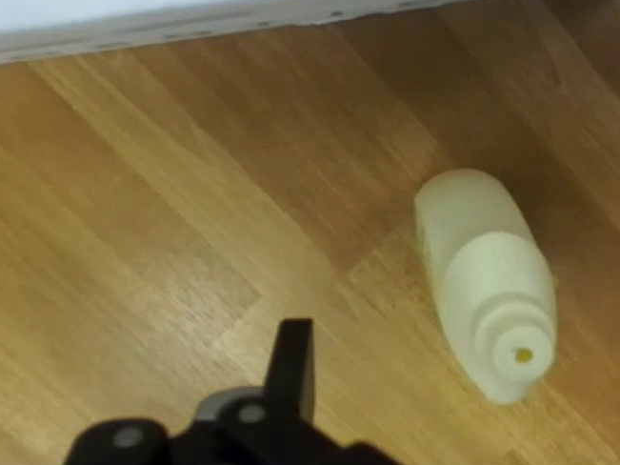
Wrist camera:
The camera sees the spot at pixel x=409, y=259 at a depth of twenty-three centimetres.
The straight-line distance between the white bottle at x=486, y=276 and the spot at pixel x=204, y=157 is eleven centimetres.
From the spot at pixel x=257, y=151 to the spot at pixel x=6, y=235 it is nine centimetres.
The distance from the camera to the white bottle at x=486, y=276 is fifteen centimetres.
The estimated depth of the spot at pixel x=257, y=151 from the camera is twenty-three centimetres.
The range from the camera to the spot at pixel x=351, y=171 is twenty-three centimetres.
